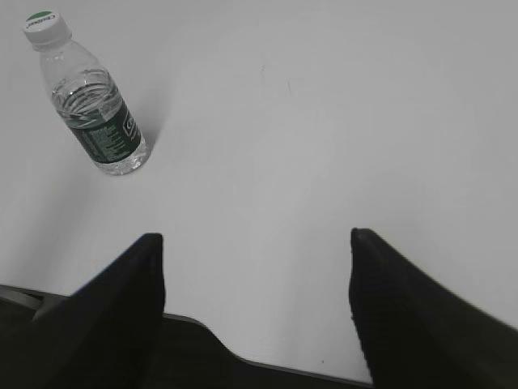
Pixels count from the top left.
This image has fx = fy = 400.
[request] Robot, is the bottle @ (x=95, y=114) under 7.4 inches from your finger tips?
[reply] no
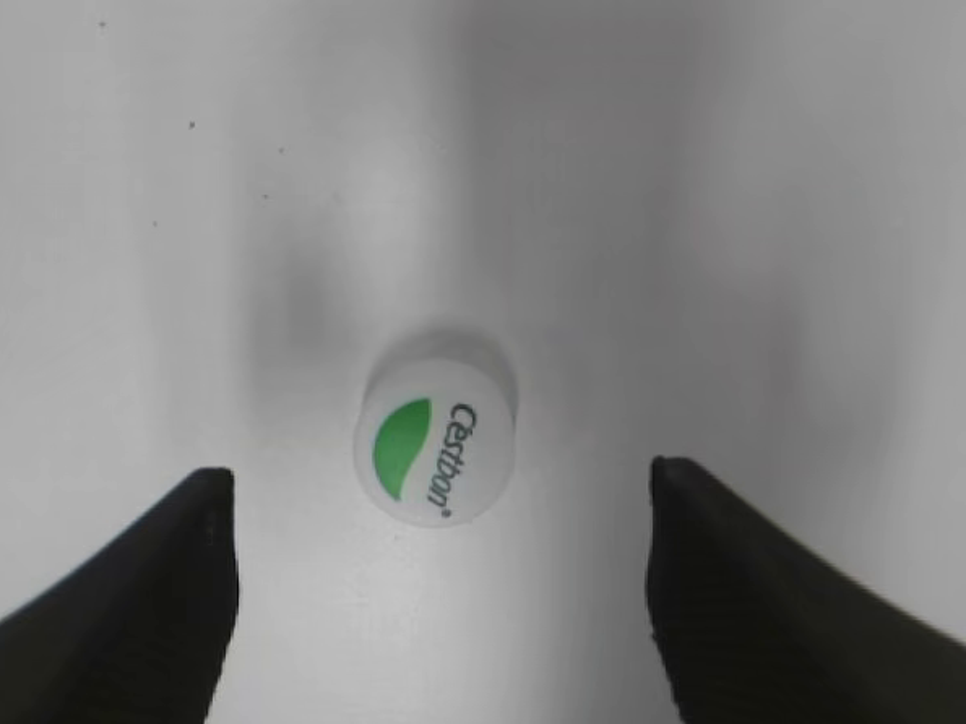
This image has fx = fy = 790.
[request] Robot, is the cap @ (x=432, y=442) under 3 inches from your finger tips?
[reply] yes
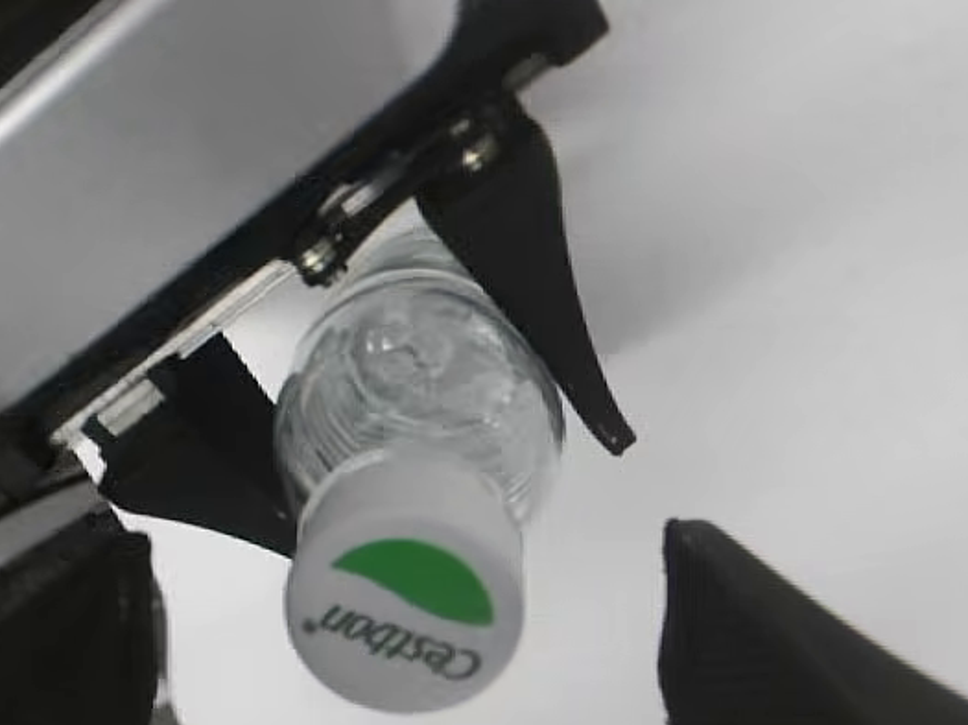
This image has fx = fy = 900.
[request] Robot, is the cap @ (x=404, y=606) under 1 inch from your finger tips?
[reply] yes
